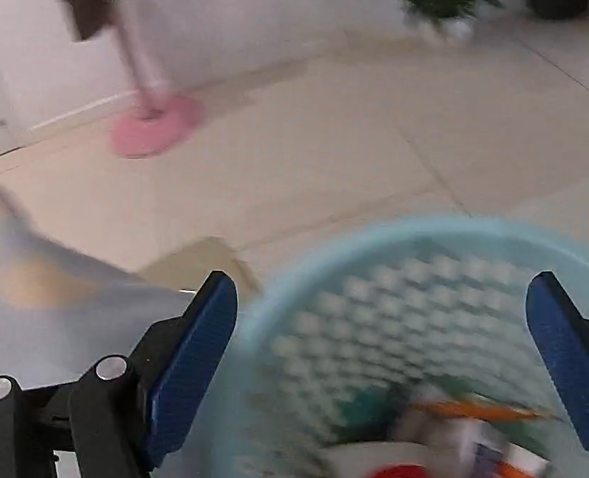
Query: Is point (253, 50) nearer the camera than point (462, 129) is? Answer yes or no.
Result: no
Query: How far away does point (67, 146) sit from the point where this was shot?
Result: about 1.62 metres
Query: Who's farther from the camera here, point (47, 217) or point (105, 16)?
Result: point (47, 217)
